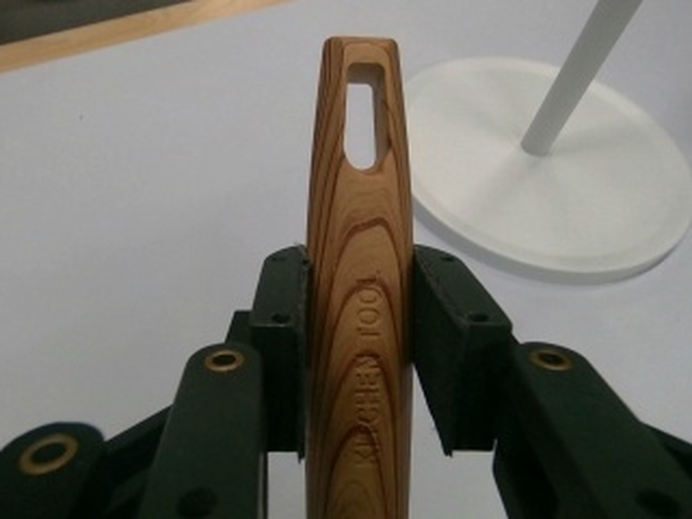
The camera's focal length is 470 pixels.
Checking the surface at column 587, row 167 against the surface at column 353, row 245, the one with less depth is the surface at column 353, row 245.
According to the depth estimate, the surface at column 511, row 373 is 0.074 m from the camera.
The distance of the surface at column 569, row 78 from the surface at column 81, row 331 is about 0.308 m.
